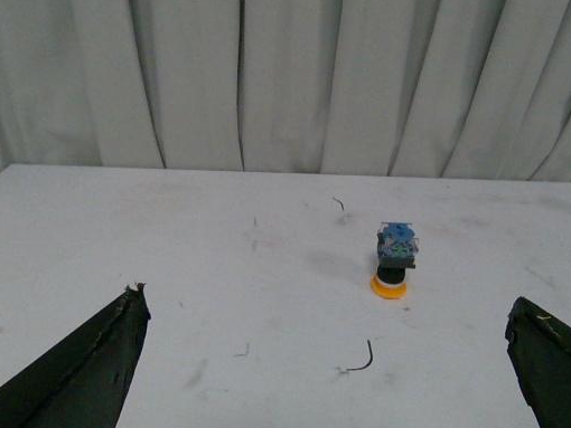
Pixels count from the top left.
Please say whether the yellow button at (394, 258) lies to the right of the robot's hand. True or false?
True.
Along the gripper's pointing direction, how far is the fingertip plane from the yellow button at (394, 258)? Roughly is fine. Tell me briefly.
About 0.28 meters.
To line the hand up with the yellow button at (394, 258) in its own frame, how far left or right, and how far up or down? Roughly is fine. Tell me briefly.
It's 0.10 meters right and 0.20 meters down.
